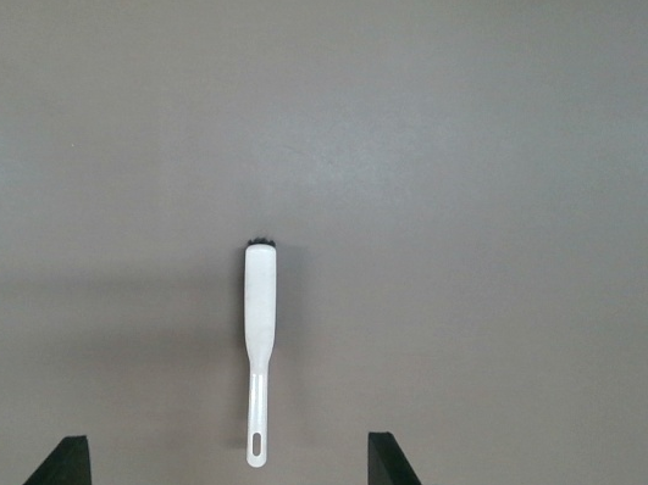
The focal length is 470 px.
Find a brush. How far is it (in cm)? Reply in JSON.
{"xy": [259, 305], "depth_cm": 60.0}
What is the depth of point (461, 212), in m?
0.62
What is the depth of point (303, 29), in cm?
58.7
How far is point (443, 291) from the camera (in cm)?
63.6
